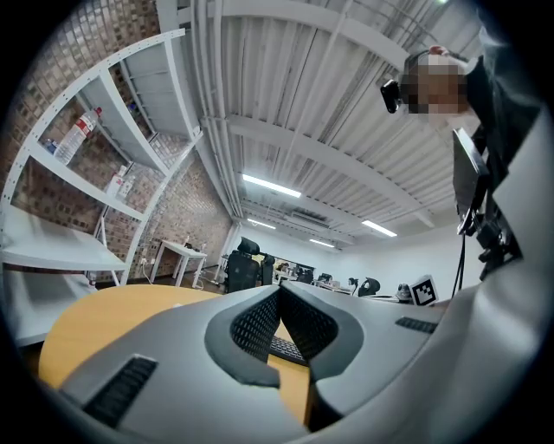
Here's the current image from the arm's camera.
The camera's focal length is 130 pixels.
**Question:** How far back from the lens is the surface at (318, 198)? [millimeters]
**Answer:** ~3268 millimeters

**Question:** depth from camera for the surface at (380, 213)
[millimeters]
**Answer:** ~2918 millimeters

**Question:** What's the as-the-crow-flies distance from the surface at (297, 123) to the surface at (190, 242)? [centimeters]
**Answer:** ~305.1 centimeters

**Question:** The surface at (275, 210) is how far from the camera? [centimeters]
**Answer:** ~460.4 centimeters

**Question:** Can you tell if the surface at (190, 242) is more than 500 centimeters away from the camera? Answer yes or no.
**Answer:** No

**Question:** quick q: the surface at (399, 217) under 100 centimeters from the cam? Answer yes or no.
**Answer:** No

